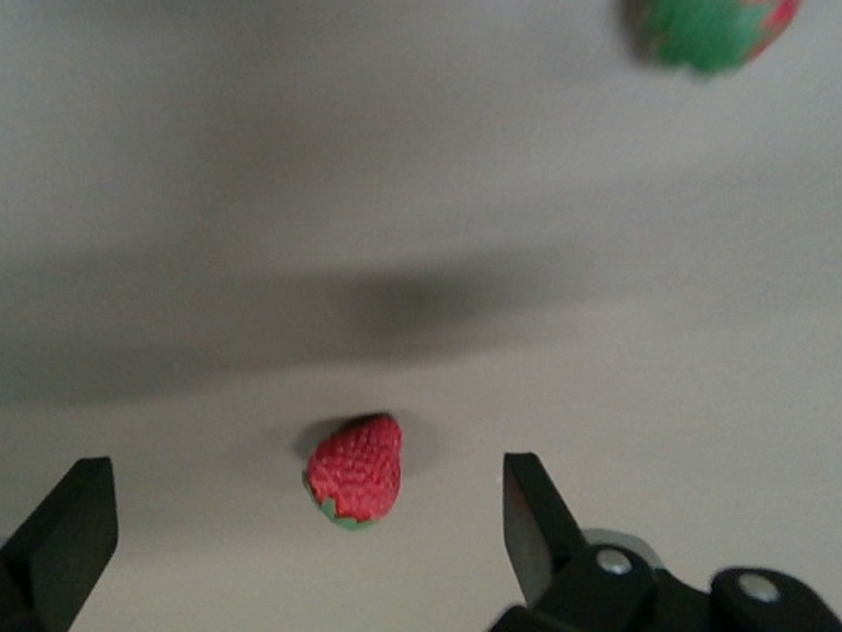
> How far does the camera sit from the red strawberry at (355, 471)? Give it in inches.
8.6 inches
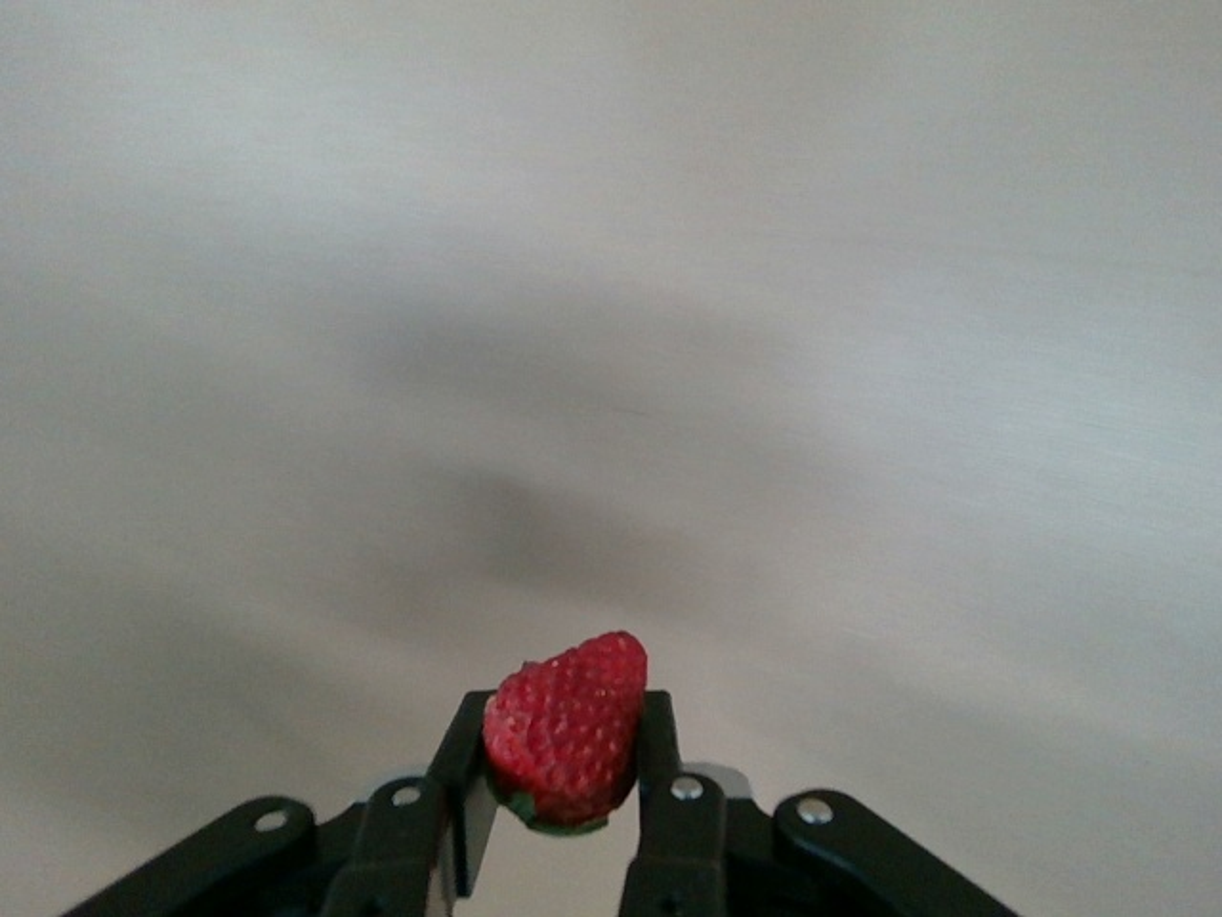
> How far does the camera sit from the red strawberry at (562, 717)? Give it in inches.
5.4 inches
